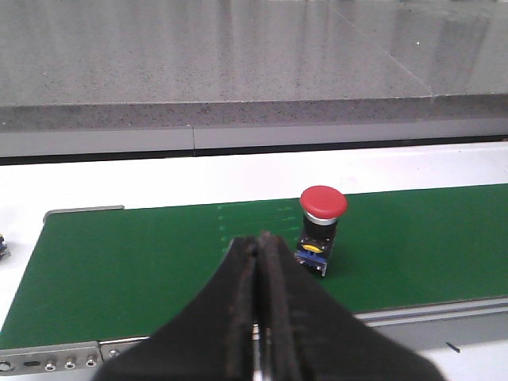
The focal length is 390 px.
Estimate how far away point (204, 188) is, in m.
0.553
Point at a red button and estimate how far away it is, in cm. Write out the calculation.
Pixel: (325, 202)
Endpoints: (300, 202), (346, 202)
Size in the image = 346 - 300 = 46 px
Actual size: about 3.7 cm
Distance from the camera = focal length * actual size / size in the image = 390 * 3.7 / 46 = 31.4 cm
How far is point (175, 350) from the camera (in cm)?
6.1
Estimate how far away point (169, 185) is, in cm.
55.7
